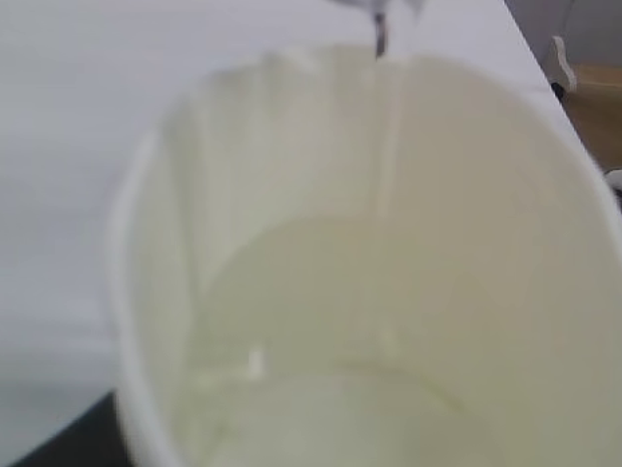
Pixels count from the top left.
Input: More than 30 centimetres between the camera and the spot at pixel 68,329?
a: No
b: Yes
Output: a
Input: More than 17 centimetres between the camera and the spot at pixel 262,47?
a: Yes
b: No
Output: a
Input: More than 74 centimetres between the camera and the spot at pixel 46,11?
a: Yes
b: No
Output: b
Input: More than 100 centimetres between the camera and the spot at pixel 551,6?
a: No
b: Yes
Output: b
Input: More than 18 centimetres between the camera and the spot at pixel 59,452?
a: No
b: Yes
Output: a
Input: More than 91 centimetres between the camera and the spot at pixel 129,22?
a: No
b: Yes
Output: a
Input: Could you estimate how far the spot at pixel 586,60 is from the camera?
a: 119.5 centimetres
b: 191.0 centimetres
c: 74.7 centimetres
d: 305.5 centimetres
Output: b
Input: Tell me the distance between the spot at pixel 129,22 and the spot at pixel 68,329.
a: 22.3 centimetres
b: 68.1 centimetres
c: 12.8 centimetres
d: 39.0 centimetres
Output: a
